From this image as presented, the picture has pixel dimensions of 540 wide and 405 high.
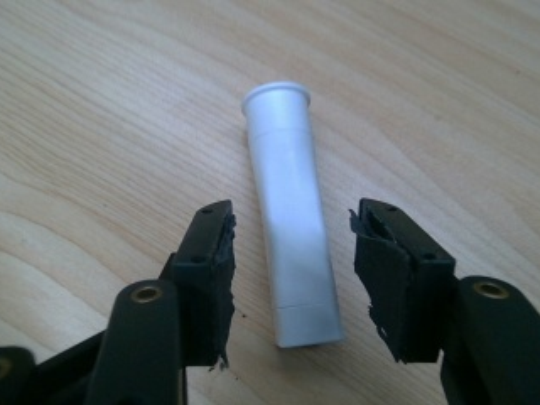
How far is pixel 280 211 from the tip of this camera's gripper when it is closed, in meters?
0.01

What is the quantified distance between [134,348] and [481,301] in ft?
0.19

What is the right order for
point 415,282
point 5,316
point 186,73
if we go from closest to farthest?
point 415,282 < point 5,316 < point 186,73

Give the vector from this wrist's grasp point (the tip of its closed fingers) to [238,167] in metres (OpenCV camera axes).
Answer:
(-0.020, -0.020, 0.036)

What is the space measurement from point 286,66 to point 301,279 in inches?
3.91

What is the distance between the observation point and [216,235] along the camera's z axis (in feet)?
0.27

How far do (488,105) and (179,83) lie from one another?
139 mm

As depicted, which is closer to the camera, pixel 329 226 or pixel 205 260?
pixel 205 260

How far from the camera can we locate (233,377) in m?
0.12

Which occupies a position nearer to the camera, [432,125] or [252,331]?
[252,331]

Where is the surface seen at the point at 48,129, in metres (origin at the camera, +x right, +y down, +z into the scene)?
(-0.091, -0.030, 0.148)

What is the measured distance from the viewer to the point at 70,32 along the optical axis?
16.3 cm

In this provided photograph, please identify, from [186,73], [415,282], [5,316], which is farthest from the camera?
[186,73]

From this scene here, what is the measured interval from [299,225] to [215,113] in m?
0.07

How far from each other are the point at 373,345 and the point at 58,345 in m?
0.11

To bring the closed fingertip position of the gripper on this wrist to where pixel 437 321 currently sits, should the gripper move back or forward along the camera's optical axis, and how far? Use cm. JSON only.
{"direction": "back", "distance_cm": 3.9}

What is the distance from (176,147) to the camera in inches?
5.87

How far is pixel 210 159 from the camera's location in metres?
0.15

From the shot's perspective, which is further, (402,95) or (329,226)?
(402,95)

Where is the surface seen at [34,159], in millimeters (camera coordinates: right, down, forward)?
(-93, -17, 143)

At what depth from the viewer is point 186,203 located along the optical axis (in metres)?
0.14

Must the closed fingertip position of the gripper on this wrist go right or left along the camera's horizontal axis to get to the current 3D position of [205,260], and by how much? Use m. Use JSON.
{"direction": "left", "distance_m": 0.020}

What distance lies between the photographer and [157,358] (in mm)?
53

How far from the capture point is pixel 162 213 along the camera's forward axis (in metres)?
0.14

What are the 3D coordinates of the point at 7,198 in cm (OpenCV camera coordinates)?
(-10.0, -0.2, 13.7)

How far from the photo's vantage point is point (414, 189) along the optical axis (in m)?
0.15

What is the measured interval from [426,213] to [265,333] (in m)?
0.08
